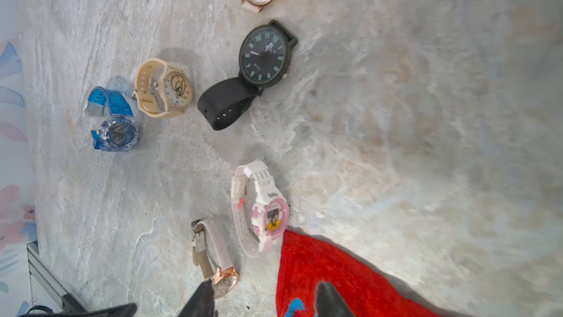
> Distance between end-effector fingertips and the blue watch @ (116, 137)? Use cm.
24.6cm
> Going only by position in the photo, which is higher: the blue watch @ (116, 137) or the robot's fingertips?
the blue watch @ (116, 137)
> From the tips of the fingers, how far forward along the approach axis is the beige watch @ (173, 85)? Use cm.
14.6cm
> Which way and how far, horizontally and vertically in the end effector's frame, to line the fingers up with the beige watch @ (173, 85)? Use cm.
left by 8.6cm and up by 5.5cm
